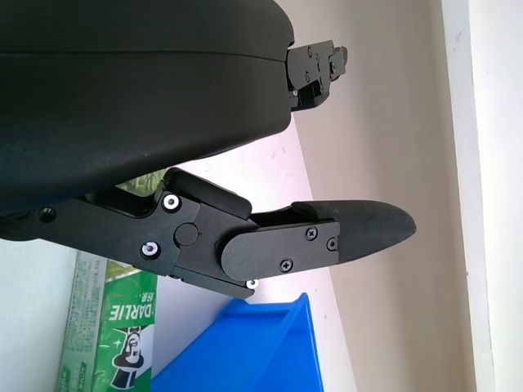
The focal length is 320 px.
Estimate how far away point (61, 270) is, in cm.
14.8
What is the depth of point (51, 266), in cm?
14.4
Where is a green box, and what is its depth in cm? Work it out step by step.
Location: (108, 345)
Opposite edges: (68, 321), (153, 334)
Span in pixels = √((153 − 68)² + (334 − 321)²) = 86 px
Physical span ≈ 3.9 cm
Depth = focal length × physical span ÷ span in pixels = 320 × 3.9 ÷ 86 = 14.5 cm
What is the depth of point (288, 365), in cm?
24.6
